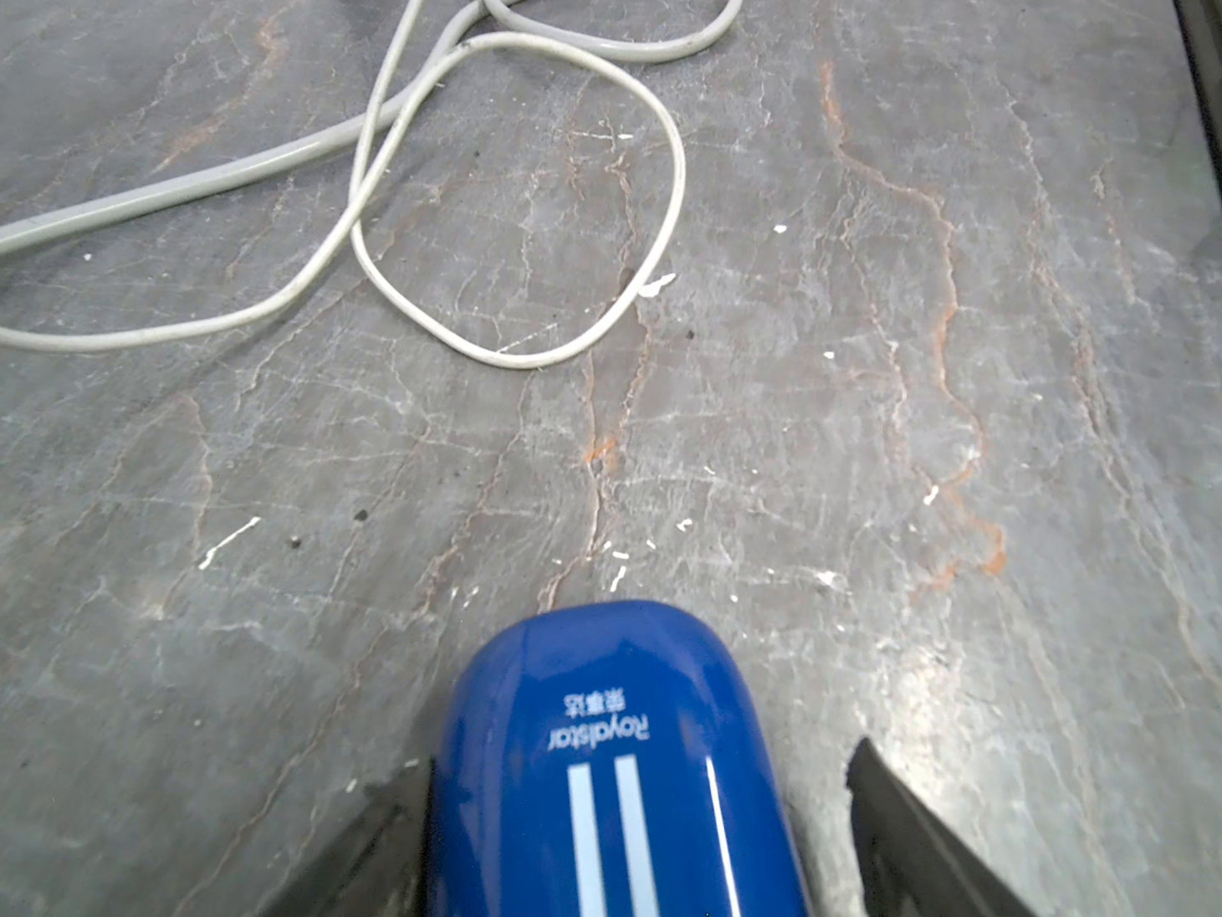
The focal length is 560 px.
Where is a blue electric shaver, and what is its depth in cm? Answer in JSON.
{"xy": [605, 797], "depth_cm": 7.6}
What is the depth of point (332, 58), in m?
0.252
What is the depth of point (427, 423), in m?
0.152
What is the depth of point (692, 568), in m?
0.134
